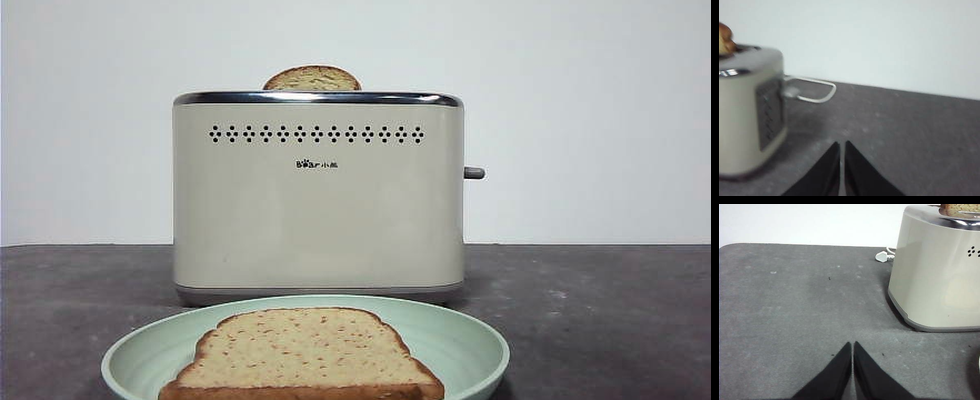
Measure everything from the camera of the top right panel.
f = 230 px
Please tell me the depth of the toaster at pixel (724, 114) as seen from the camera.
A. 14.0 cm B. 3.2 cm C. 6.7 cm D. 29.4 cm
D.
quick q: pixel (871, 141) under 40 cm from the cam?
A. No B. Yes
A.
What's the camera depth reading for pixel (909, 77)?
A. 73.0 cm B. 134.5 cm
A.
